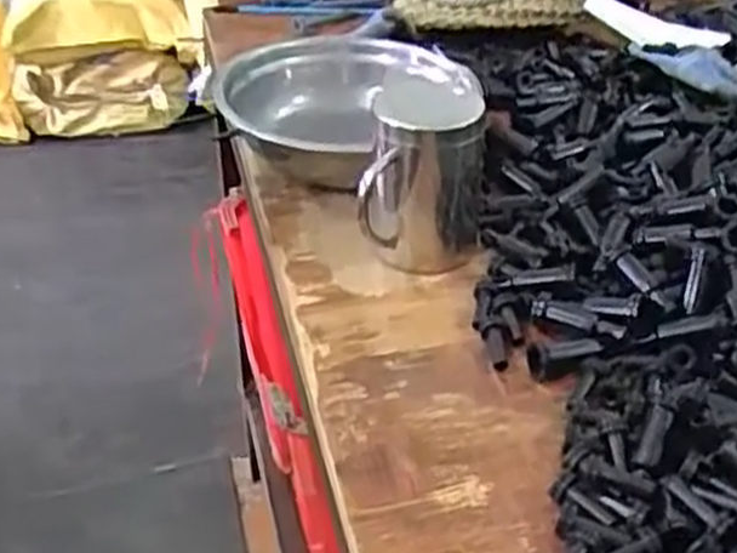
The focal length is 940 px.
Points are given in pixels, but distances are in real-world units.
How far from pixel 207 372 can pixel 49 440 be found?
259mm

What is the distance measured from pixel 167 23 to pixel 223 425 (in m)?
1.099

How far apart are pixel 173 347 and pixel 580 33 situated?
0.982 m

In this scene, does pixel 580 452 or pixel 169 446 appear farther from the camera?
pixel 169 446

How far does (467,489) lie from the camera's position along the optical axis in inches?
20.44

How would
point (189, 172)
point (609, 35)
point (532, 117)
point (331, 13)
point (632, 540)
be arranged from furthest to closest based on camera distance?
point (189, 172), point (331, 13), point (609, 35), point (532, 117), point (632, 540)

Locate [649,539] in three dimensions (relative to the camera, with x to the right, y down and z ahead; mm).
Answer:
(143, 134, 468)

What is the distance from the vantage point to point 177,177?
7.211 ft

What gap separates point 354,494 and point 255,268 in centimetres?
69.3

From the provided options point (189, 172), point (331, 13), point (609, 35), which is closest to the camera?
point (609, 35)

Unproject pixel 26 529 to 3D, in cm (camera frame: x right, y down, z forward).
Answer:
(-48.1, 35.9, 144.7)

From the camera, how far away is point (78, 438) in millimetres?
1591

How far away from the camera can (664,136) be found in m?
0.790

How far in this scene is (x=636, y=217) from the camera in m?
0.661

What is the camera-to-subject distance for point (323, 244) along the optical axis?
0.717 m

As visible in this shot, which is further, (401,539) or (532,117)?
(532,117)

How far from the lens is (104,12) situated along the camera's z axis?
7.199 feet

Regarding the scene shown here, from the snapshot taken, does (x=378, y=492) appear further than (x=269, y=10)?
No

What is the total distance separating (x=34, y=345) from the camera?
66.66 inches

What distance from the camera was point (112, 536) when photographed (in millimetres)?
1446

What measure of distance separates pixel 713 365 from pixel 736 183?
0.186m

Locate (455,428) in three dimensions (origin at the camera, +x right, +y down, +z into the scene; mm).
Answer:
(52, 89, 555)

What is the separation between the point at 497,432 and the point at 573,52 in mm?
523
